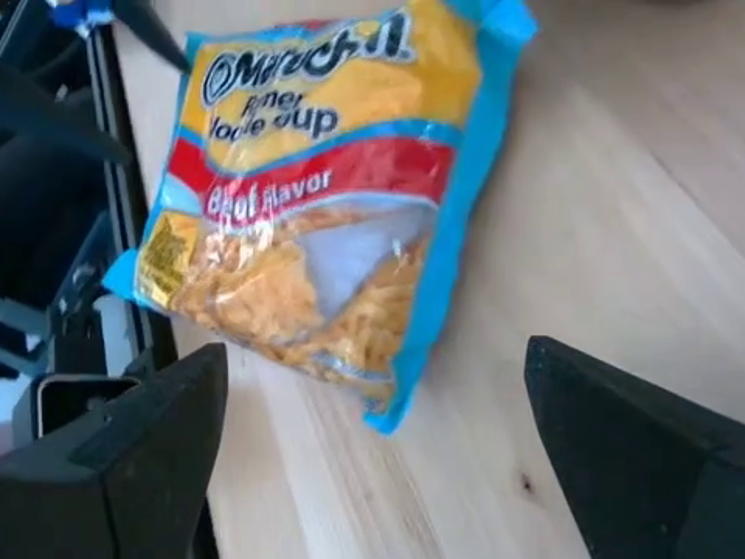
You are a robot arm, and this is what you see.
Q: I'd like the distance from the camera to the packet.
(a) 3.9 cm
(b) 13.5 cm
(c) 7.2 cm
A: (b) 13.5 cm
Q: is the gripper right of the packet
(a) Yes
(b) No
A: (a) Yes
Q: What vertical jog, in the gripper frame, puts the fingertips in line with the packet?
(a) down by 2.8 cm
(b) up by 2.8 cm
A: (b) up by 2.8 cm
